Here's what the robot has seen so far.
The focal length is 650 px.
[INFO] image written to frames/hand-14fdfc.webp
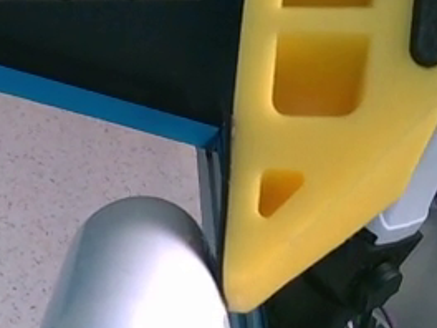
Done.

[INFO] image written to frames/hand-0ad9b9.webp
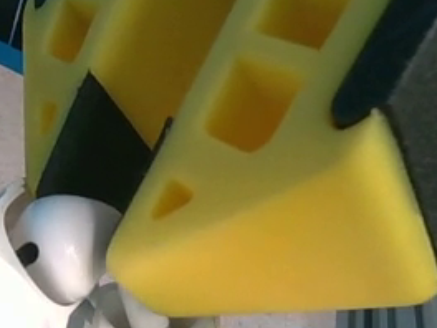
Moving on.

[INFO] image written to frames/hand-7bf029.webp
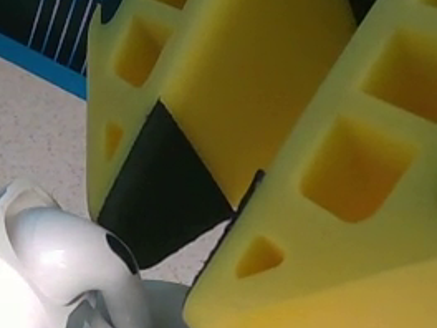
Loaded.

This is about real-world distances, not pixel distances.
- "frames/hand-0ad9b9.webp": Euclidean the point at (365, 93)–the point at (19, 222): 0.05m
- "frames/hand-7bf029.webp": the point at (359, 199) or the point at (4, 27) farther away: the point at (4, 27)
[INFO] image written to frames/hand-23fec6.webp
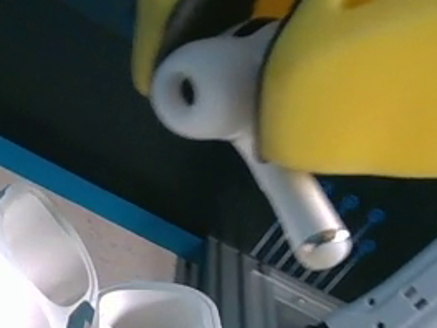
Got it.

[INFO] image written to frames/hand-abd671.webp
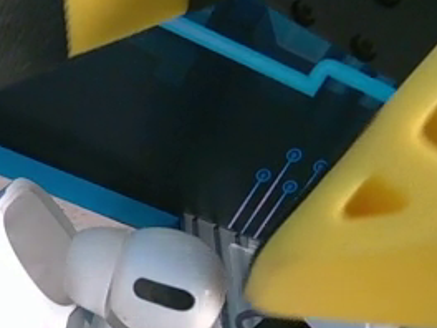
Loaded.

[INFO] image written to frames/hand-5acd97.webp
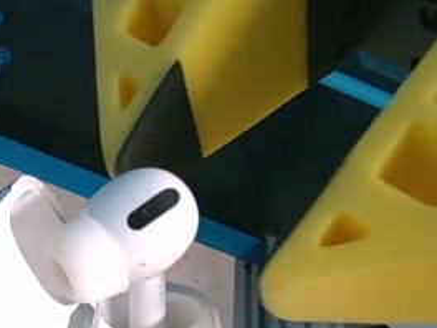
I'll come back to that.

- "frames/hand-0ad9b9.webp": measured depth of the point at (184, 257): 0.08m
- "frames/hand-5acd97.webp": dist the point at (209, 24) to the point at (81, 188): 0.64m
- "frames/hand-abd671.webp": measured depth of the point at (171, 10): 0.14m
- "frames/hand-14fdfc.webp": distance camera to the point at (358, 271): 0.49m
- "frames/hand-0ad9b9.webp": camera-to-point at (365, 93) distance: 0.06m
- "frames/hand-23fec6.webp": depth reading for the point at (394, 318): 0.44m
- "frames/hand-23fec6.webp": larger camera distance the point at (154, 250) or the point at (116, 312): the point at (154, 250)
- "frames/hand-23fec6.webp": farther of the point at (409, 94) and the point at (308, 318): the point at (308, 318)
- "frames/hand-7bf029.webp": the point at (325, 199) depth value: 0.08m
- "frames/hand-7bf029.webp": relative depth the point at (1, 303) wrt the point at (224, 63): -0.03m
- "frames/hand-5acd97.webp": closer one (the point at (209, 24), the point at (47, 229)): the point at (47, 229)
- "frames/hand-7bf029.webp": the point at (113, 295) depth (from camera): 0.09m
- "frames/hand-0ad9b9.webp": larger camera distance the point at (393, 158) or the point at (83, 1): the point at (83, 1)
